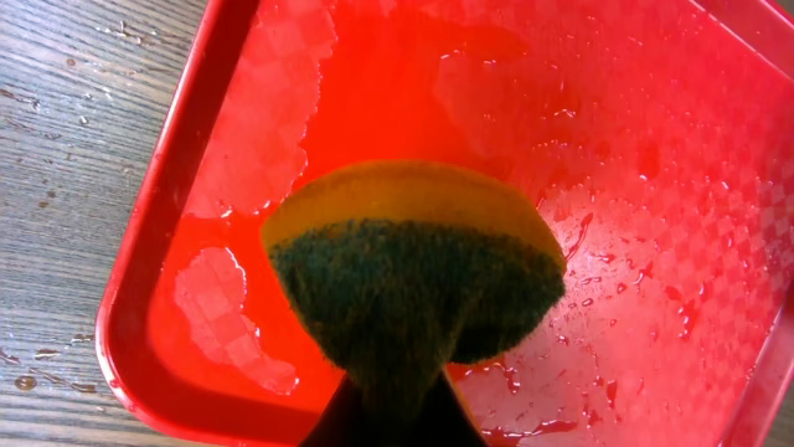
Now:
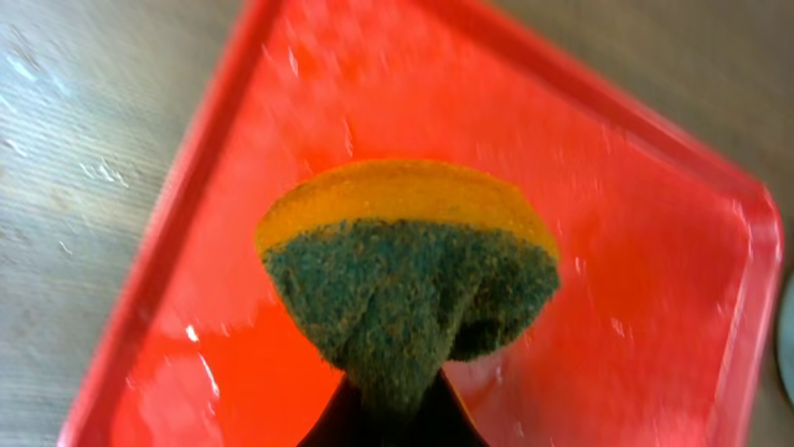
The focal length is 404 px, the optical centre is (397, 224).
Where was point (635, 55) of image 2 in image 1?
out of view
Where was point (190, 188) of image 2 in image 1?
[217, 50]
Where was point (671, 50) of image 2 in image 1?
out of view
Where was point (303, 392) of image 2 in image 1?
hidden
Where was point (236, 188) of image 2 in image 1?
[269, 54]
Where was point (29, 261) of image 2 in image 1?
[42, 125]
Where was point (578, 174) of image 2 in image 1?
[654, 67]
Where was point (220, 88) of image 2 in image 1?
out of view
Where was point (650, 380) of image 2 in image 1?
[699, 301]
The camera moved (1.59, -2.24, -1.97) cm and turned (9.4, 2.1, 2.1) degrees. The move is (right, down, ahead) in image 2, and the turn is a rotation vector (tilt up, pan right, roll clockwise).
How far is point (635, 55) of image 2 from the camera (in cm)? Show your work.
In image 1: out of view, so can't triangulate
Estimated depth: about 28.2 cm
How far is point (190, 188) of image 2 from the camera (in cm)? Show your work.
In image 1: (217, 50)
Lens distortion: small
With the camera's turn undone = (217, 50) rotated by (-9.4, -2.1, -2.1) degrees = (204, 128)
Shift in y = 128 - 188 = -60 px
Pixels from centre = 128 - 224 = -96 px
Depth = (focal length * move down - pixels from centre * move ahead) / shift = (404 * (-2.24) - (-96) * (-1.97)) / (-60) = (-904.96 - 189.12) / (-60) = -1094.08 / (-60) = 18.2 cm
